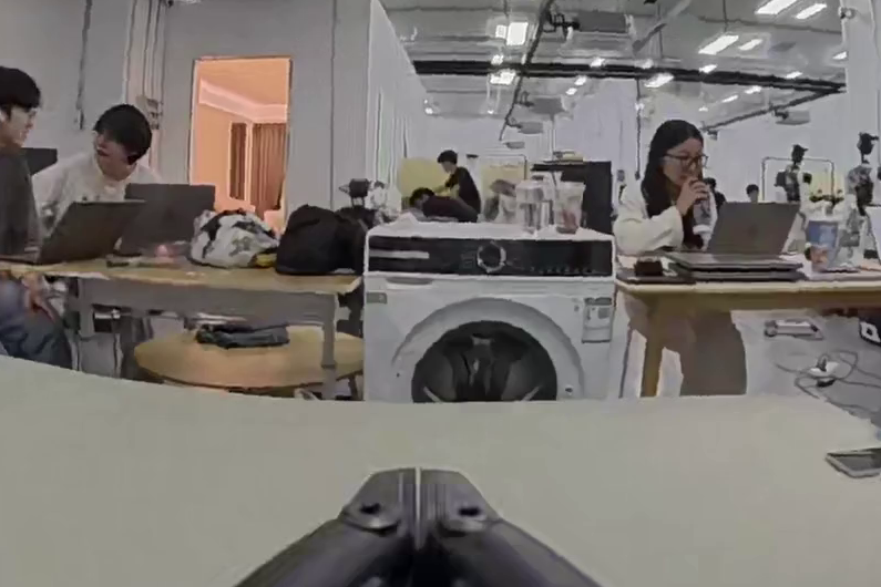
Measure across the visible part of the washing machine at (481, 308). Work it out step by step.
Physical size: about 58.7 cm
Edges: (365, 308), (614, 308)
Apparent size = 614 - 365 = 249 px
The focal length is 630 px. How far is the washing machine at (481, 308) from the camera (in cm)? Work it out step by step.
Distance from the camera = focal length * physical size / apparent size = 630 * 58.7 / 249 = 148.5 cm
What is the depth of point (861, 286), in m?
1.31
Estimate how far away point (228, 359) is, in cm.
185.5
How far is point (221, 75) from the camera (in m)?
6.58
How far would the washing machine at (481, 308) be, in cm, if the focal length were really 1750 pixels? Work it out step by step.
Distance from the camera = focal length * physical size / apparent size = 1750 * 58.7 / 249 = 412.6 cm
